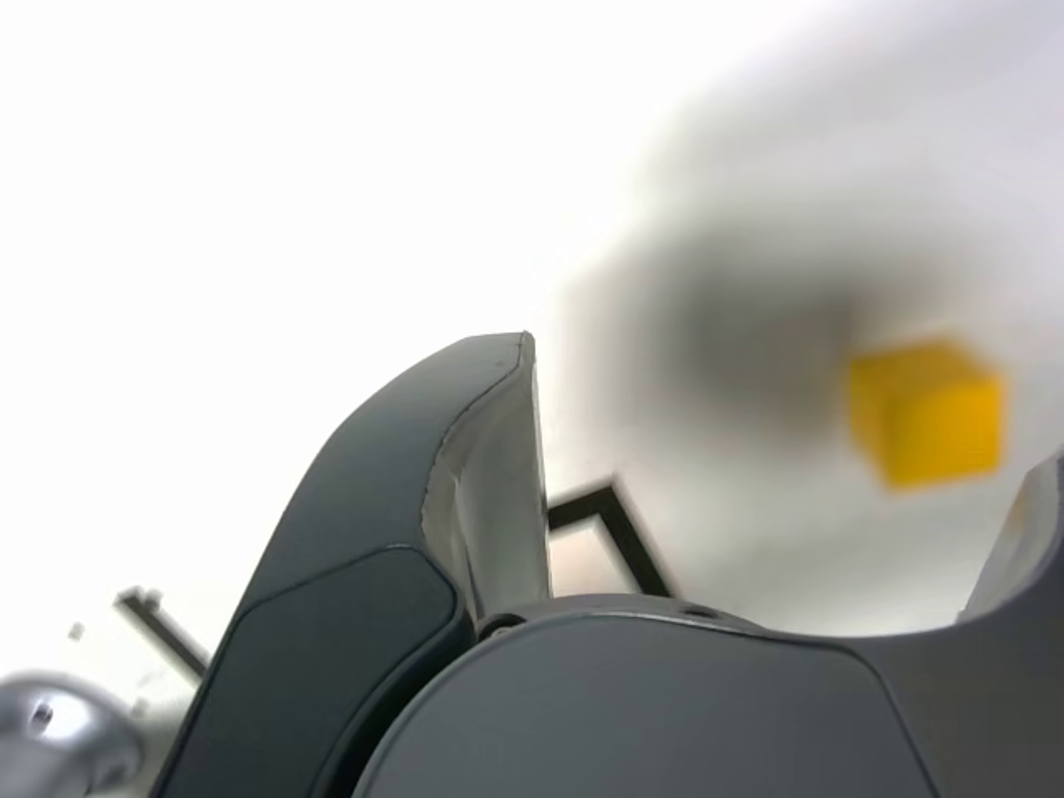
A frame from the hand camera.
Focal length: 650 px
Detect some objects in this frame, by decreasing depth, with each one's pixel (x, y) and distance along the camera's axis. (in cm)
- silver metal object: [62, 737], 39.4 cm
- yellow cube: [928, 413], 23.1 cm

